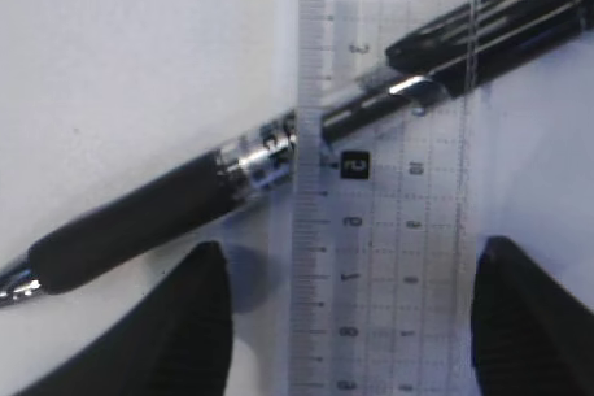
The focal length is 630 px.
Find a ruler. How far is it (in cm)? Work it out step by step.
Position in the image: (381, 383)
Opposite edges: (297, 148), (468, 150)
Apparent size = sqrt((468 - 297)^2 + (150 - 148)^2) = 171 px
Physical size ≈ 3.1 cm
Distance = focal length * physical size / apparent size = 630 * 3.1 / 171 = 11.4 cm
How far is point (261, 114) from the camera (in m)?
0.121
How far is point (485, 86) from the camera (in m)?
0.121
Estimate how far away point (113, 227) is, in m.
0.115
